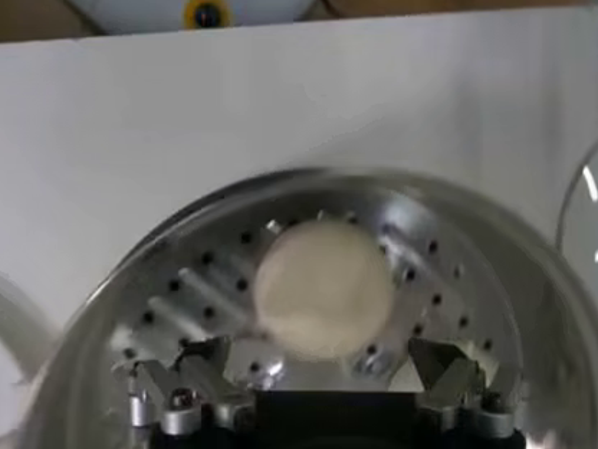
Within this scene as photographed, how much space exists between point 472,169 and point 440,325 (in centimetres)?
21.4

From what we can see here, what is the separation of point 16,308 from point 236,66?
0.270m

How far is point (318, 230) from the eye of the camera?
0.253m

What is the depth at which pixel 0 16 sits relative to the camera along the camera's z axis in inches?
39.89

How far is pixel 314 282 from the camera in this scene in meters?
0.236

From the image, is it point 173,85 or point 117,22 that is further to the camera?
point 117,22

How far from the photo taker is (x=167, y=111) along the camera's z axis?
0.392 m

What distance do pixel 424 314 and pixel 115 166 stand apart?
0.881 feet

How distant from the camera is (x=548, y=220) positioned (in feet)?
1.576

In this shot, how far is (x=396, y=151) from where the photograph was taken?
439mm

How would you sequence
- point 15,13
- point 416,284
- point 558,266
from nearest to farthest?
1. point 558,266
2. point 416,284
3. point 15,13

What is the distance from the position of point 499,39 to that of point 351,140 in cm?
17.8

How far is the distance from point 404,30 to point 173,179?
0.811 ft

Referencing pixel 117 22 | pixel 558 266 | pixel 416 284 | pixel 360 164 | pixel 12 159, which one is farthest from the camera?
pixel 117 22

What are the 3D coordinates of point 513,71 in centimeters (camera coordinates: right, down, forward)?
(20.9, -14.8, 45.8)

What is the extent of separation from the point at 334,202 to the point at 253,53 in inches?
7.76

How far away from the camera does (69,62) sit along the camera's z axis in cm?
37.3

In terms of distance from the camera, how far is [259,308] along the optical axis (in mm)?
257

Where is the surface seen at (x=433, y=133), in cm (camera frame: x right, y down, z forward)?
(12.7, -8.6, 44.5)

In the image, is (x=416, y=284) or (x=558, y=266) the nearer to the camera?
(x=558, y=266)

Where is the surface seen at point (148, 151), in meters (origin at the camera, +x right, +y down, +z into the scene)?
(-0.125, -0.060, 0.392)

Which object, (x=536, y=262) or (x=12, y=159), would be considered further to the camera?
(x=12, y=159)

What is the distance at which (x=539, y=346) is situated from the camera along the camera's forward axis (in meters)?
0.285
